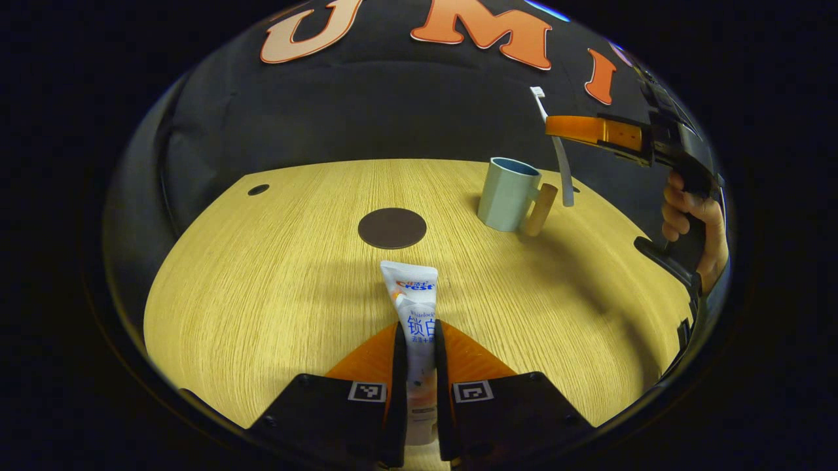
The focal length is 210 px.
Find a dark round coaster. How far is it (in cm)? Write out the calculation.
Position in the image: (391, 227)
Edge pixels: (358, 228), (426, 228)
Size in pixels = 426 − 358 = 68 px
Physical size ≈ 9.8 cm
Distance = focal length × physical size / size in pixels = 210 × 9.8 / 68 = 30.3 cm
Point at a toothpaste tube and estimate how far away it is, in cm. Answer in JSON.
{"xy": [408, 279], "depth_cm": 15.1}
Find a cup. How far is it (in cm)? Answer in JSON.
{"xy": [513, 177], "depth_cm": 24.8}
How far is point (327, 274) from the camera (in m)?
0.226
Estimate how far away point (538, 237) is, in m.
0.304
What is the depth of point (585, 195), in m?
0.484
